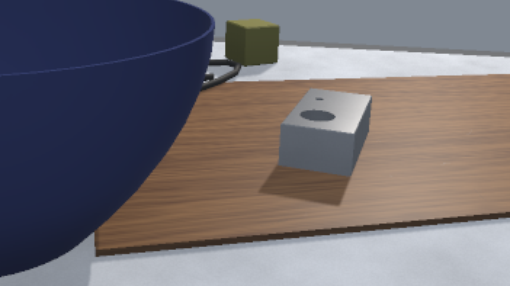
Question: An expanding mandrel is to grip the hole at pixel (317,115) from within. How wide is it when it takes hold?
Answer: 2 centimetres

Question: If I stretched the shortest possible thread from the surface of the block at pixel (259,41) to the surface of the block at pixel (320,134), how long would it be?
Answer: 14 centimetres

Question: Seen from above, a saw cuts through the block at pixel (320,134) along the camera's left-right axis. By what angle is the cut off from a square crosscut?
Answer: 16°

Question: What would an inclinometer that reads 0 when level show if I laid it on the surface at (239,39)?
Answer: 90°

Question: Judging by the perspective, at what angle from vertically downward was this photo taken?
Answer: 69°

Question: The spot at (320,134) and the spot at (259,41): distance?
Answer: 22 centimetres

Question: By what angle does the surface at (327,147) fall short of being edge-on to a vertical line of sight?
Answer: 0°

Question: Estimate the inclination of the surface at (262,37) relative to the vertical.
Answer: 0°

